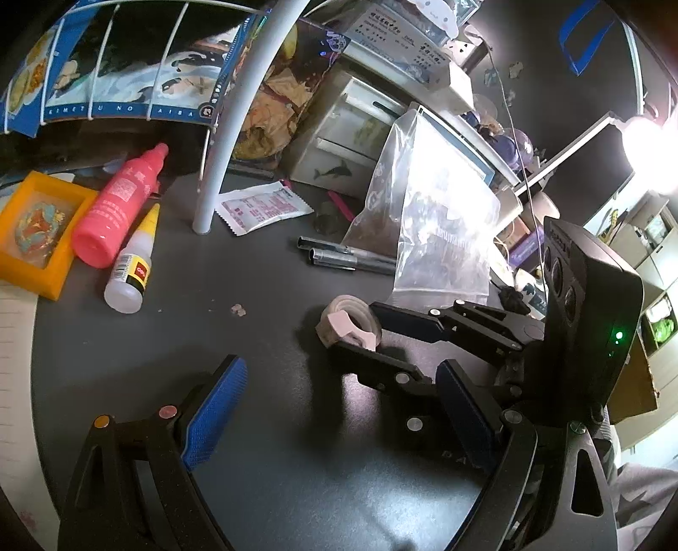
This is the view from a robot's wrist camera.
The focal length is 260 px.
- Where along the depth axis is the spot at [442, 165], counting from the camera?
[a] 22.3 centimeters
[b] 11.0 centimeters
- a
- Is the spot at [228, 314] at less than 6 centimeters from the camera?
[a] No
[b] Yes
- a
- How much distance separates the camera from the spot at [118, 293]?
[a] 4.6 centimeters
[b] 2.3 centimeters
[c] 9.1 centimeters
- c
